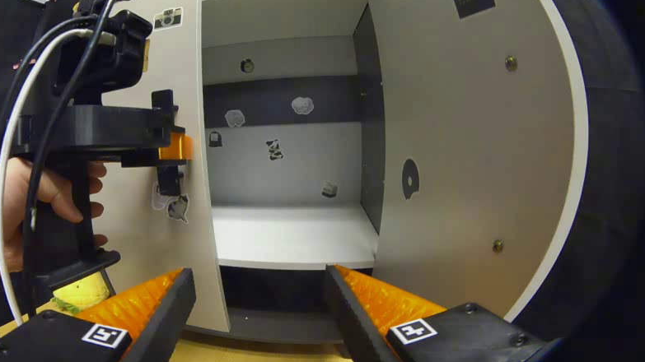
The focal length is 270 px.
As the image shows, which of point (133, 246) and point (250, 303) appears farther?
point (250, 303)

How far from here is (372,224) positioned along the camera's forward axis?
496mm

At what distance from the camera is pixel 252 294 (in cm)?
51.8

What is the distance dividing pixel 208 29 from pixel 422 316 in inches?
22.50

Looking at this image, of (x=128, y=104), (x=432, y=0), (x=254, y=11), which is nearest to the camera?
(x=432, y=0)

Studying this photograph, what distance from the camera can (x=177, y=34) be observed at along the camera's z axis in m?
0.247

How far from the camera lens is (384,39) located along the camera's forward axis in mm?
261

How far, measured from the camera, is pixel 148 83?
0.261 m

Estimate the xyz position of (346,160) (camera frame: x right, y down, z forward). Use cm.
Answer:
(5.6, -5.1, 59.9)

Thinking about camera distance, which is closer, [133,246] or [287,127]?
[133,246]

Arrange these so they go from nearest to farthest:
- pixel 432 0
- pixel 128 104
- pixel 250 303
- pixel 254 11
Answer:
pixel 432 0 → pixel 128 104 → pixel 254 11 → pixel 250 303

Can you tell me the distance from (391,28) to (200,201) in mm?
329

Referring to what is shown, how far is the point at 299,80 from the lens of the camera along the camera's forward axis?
0.545 m

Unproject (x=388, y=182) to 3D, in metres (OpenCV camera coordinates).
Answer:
(0.082, 0.003, 0.317)

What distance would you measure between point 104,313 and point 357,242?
1.258 feet

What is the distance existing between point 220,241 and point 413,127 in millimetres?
357

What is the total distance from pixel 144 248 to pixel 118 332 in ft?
1.113

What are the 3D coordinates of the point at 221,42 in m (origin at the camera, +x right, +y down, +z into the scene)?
(-0.217, -0.362, 0.492)

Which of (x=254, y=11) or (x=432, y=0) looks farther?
(x=254, y=11)

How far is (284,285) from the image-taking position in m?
0.558

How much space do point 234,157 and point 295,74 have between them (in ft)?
0.857

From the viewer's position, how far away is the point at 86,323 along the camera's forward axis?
56 millimetres

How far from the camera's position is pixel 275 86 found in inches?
21.51
